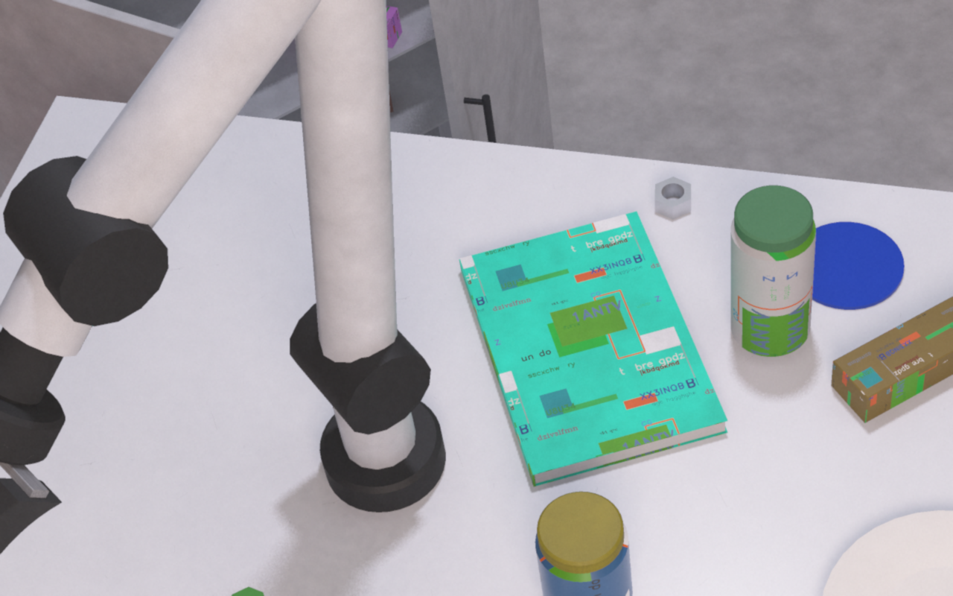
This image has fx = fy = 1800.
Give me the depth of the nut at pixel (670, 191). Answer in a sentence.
The nut at pixel (670, 191) lies at roughly 162 cm from the camera.
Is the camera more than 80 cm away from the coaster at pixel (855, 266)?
Yes
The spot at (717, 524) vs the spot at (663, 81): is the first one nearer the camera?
Yes
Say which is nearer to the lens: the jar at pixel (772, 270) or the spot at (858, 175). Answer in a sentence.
Checking the jar at pixel (772, 270) against the spot at (858, 175), the one with less depth is the jar at pixel (772, 270).
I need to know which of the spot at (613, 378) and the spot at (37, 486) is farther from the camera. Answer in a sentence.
Between the spot at (613, 378) and the spot at (37, 486), the object deeper in the scene is the spot at (613, 378).
